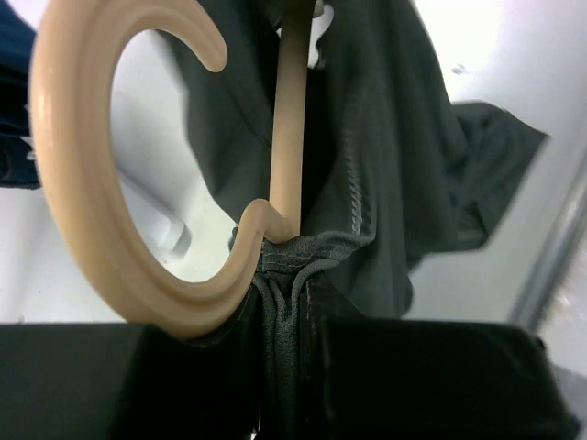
<question>how far away is point (429, 410) from the camera in this shot
Measure in inches. Roughly is fine. Don't use digits.</question>
<answer>one inch</answer>
<question>Could you estimate how far point (556, 328) is from the camera? Measure in inches. Roughly is fine. Don't use digits.</question>
<answer>eleven inches</answer>
<question>Give me the direct distance from point (462, 393) to point (215, 240). Measure in inches. Roughly is fine. Don't use digits.</question>
<answer>fourteen inches</answer>
<question>is point (215, 240) closer than 40 inches to the camera
True or false?</question>
<answer>true</answer>
<question>In three-dimensional space, how far apart are point (440, 241) and point (429, 410)? Measure in inches. Roughly is fine. Don't use digits.</question>
<answer>eleven inches</answer>
<question>What is the depth value of point (440, 241)? Measure in inches. Roughly is fine. Don't use digits.</question>
<answer>eleven inches</answer>
<question>Along the viewing direction, how far away is point (497, 216)? Measure in inches. Roughly is fine. Don't use digits.</question>
<answer>twelve inches</answer>
